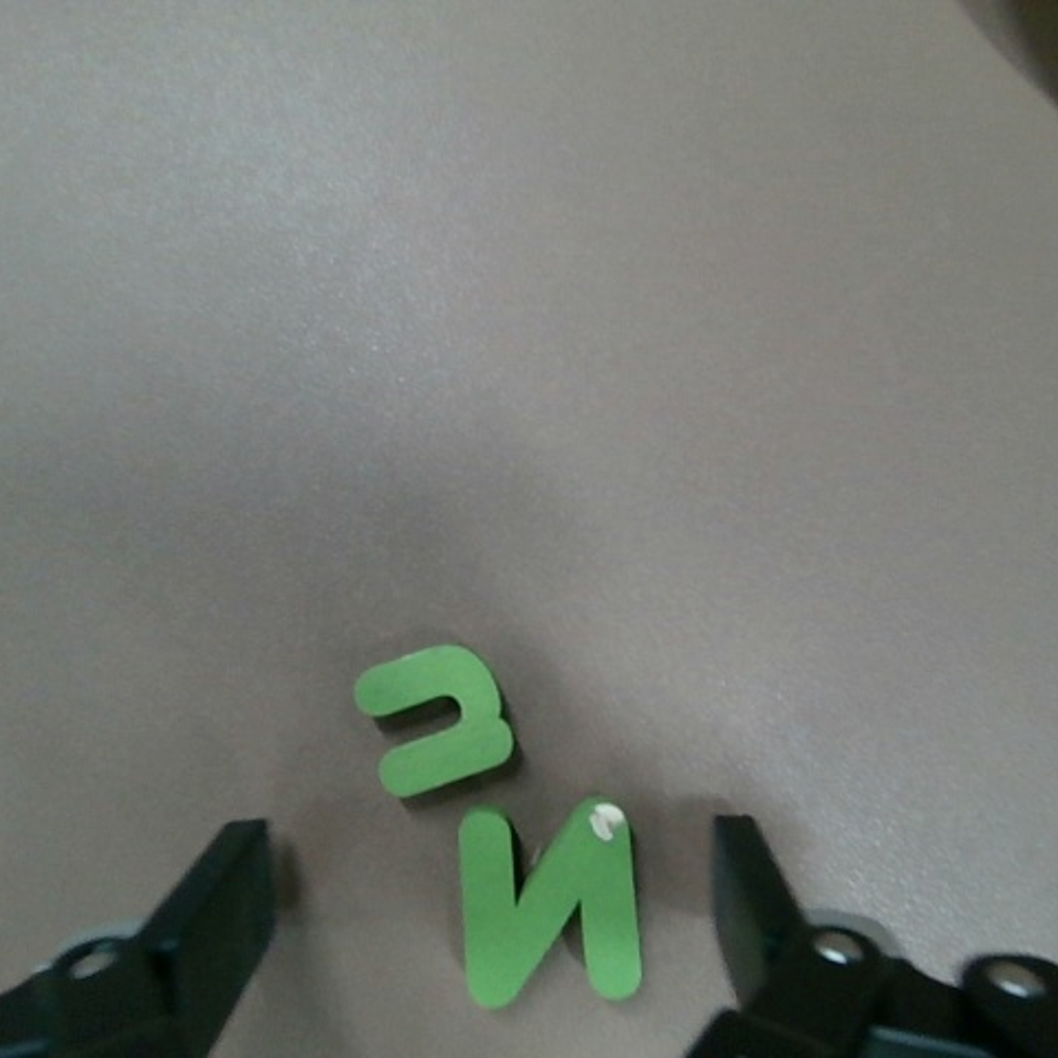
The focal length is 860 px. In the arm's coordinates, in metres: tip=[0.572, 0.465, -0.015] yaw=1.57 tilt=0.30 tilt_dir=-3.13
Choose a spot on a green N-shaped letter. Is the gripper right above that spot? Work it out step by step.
Green N-shaped letter: at (583, 876)
Spot straight below the gripper: (491, 843)
Offset right in the picture ≈ 0.017 m
Offset up in the picture ≈ -0.003 m
Picture right, in the arm's axes = (cos(yaw), sin(yaw)) = (cos(1.57), sin(1.57)) = (0.001, 1.000)
Picture up, in the arm's axes = (-sin(yaw), cos(yaw)) = (-1.000, 0.001)
Move = offset right × picture right + offset up × picture up = 0.017 × (0.001, 1.000) + (-0.003) × (-1.000, 0.001) = (0.003, 0.017) m
New position = tip + move = (0.572, 0.465) + (0.003, 0.017) = (0.575, 0.482) m
Length of the move = √(0.003² + 0.017²) = 0.017 m
Lined up (within 0.02 m)? 0.017 < 0.02, so yes
